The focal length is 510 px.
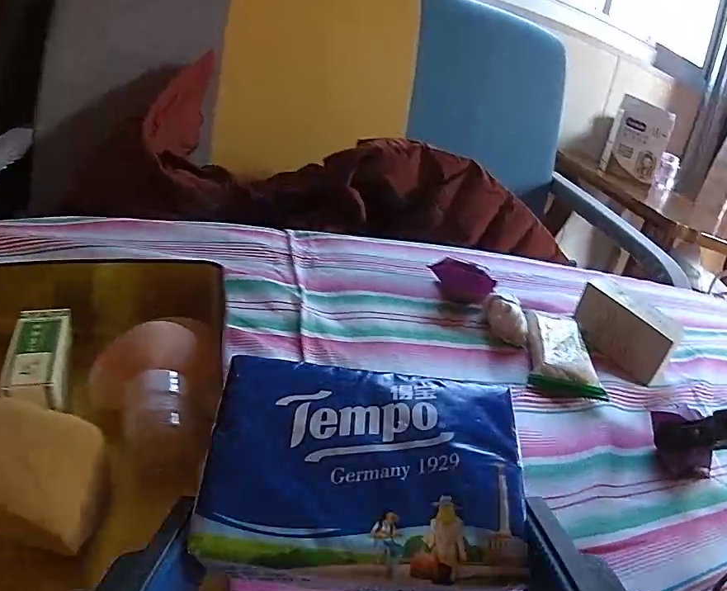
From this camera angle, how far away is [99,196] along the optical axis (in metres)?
0.71

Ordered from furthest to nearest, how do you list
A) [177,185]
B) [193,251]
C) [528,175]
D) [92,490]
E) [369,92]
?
[528,175] > [369,92] > [177,185] > [193,251] > [92,490]

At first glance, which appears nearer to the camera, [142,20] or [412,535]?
[412,535]

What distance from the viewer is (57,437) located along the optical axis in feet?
0.57

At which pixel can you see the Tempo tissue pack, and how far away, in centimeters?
[363, 470], 10.2 centimeters

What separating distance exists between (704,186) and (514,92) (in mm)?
1004

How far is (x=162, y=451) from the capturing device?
0.661ft

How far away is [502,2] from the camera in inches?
48.28

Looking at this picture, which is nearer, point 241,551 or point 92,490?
point 241,551

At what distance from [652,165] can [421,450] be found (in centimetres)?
143.9

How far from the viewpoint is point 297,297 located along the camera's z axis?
383 mm

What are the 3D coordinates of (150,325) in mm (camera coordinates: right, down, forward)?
(-111, 14, 249)

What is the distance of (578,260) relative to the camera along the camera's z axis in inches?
66.71

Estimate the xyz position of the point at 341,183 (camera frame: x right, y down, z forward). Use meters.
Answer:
(-0.030, -0.151, 0.673)

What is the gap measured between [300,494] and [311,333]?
0.821 feet

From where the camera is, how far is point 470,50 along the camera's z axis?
3.244ft

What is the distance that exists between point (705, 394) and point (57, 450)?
1.684 feet

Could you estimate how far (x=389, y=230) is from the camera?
708mm
